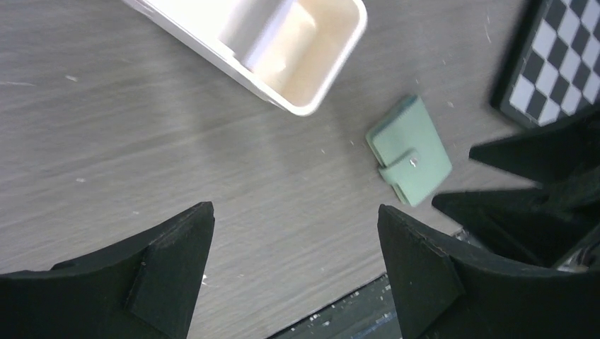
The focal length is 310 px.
The camera is separated from the spot at (182, 257) by 10.9 centimeters.
Along the camera's viewing axis, the spot at (313, 287) is 33.5 centimeters out.
From the look of it, the spot at (83, 129) is 21.9 centimeters from the camera.
The spot at (264, 121) is at a depth of 27.4 centimeters.
In this image, the depth of the spot at (206, 272) is roughly 28.0 centimeters.
Comparing the spot at (89, 222) and the spot at (385, 90), the more distant object is the spot at (385, 90).
